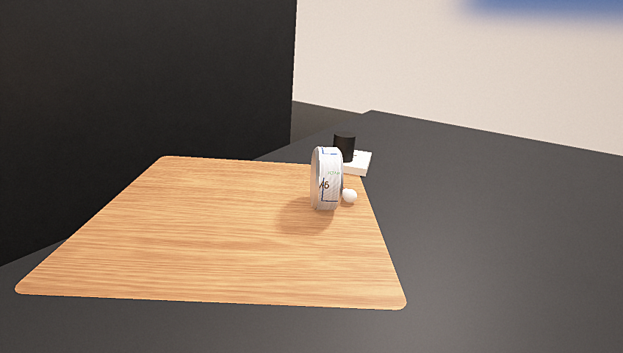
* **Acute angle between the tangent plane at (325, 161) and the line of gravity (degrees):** 55°
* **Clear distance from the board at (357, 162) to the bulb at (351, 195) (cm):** 8.5 cm
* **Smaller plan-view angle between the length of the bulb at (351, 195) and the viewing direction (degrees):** 33°
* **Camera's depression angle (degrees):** 24°
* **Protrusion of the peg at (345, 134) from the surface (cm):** 4.7 cm
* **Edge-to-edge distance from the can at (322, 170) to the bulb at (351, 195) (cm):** 0.9 cm
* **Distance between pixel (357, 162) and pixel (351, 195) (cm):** 14.1 cm
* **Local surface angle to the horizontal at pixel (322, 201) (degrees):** 68°
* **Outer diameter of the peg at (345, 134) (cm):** 3.9 cm
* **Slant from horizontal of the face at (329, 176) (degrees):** 62°
